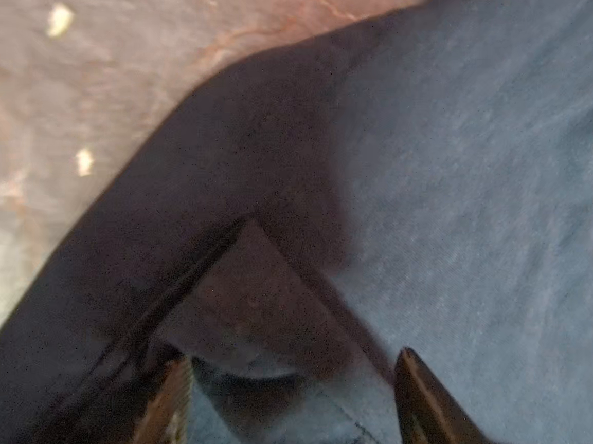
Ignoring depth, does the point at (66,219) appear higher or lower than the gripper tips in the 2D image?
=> Higher.
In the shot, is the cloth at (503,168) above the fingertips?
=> Yes.
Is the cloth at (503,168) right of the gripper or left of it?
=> Right.
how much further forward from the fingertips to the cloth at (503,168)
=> 4.9 centimeters.
